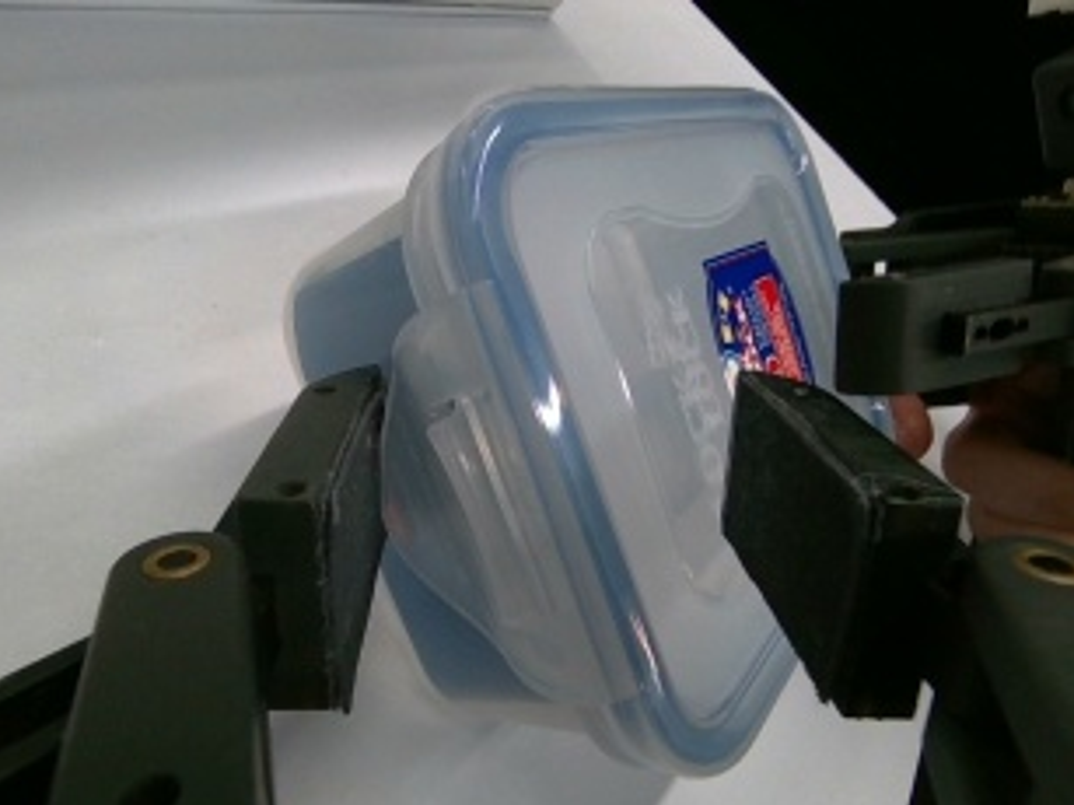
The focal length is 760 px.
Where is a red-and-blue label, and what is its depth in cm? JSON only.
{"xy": [757, 327], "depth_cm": 14.2}
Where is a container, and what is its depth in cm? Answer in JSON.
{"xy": [610, 239], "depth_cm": 10.9}
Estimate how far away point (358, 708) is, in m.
0.124
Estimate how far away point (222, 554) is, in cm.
7.1
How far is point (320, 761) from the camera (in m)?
0.116
